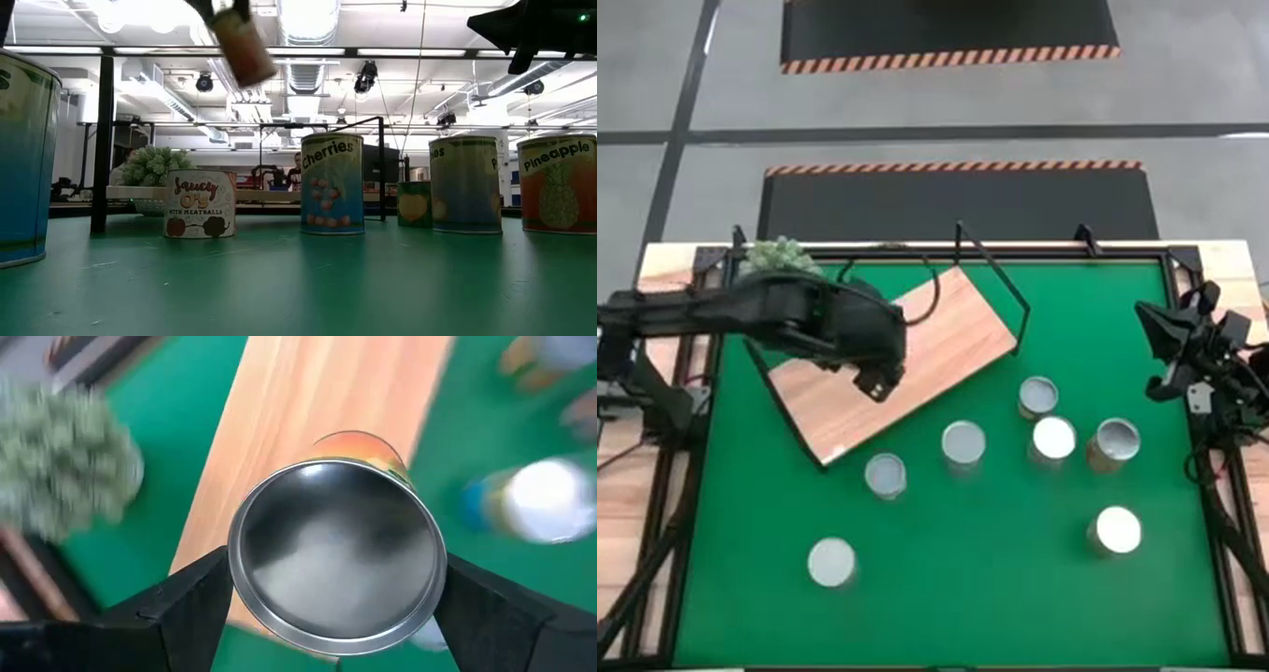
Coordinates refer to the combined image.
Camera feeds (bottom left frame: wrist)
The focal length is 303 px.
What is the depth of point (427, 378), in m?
0.295
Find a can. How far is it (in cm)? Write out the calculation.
Location: (337, 556)
Endpoints: (273, 474), (399, 641)
Size in pixels = √((399 − 273)² + (641 − 474)²) = 209 px
True size ≈ 6.5 cm
Depth = focal length × true size ÷ size in pixels = 303 × 6.5 ÷ 209 = 9.4 cm
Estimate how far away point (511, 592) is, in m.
0.070
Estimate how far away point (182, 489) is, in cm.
36.3
